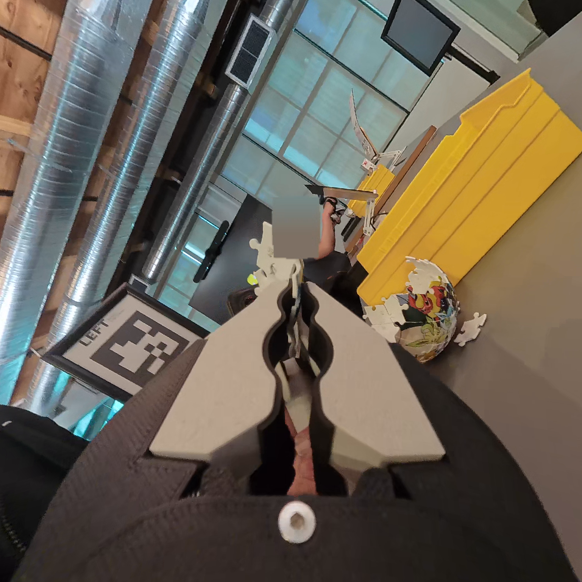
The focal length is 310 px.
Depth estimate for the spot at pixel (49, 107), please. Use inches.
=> roughly 90.3 inches
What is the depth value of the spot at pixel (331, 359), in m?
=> roughly 0.088 metres
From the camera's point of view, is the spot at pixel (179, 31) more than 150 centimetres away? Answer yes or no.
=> yes
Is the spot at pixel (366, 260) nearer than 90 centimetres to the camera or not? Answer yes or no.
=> yes
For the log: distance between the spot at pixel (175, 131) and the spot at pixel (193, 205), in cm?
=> roughly 97.2 centimetres
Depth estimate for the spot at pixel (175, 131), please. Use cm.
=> roughly 397.8 centimetres
